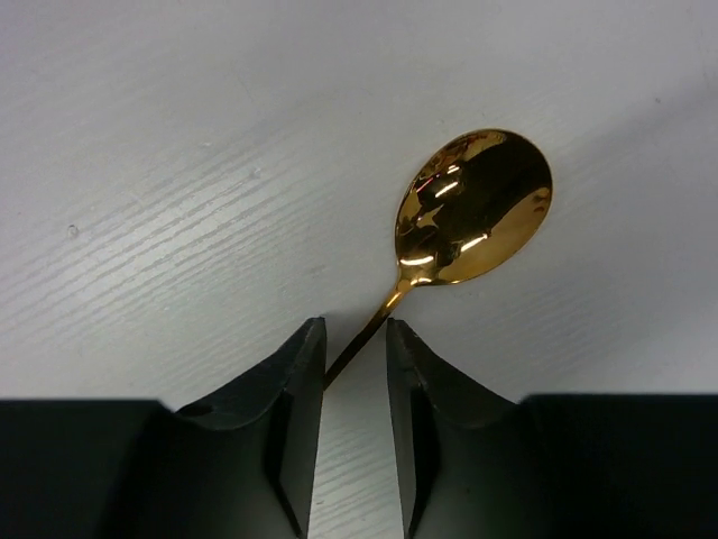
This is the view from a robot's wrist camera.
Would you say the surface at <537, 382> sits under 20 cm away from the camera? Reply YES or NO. YES
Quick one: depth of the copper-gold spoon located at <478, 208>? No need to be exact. 13 cm
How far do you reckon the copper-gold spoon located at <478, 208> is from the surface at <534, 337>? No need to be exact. 5 cm
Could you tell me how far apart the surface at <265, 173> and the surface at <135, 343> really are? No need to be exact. 7 cm
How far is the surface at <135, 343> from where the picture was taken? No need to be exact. 15 cm
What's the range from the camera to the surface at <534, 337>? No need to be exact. 15 cm
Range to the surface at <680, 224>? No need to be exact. 15 cm
